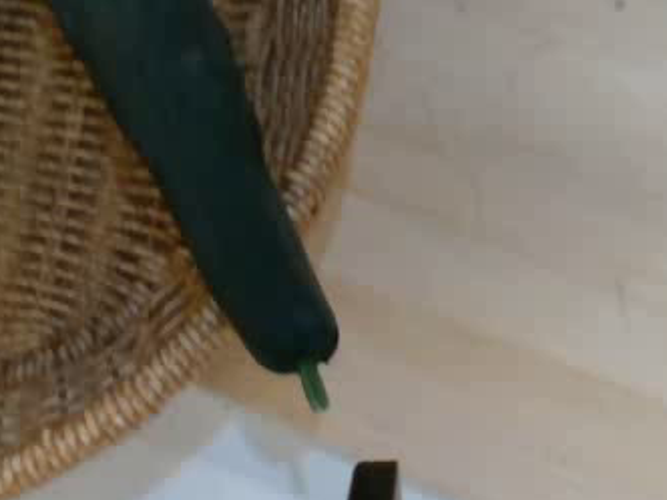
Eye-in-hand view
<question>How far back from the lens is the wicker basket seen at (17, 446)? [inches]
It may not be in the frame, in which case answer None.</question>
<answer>12.0 inches</answer>
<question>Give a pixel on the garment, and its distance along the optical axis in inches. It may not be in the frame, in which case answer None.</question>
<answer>None</answer>
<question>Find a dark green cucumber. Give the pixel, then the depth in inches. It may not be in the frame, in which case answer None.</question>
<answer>(159, 65), 11.0 inches</answer>
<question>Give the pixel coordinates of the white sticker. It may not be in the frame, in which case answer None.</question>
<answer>None</answer>
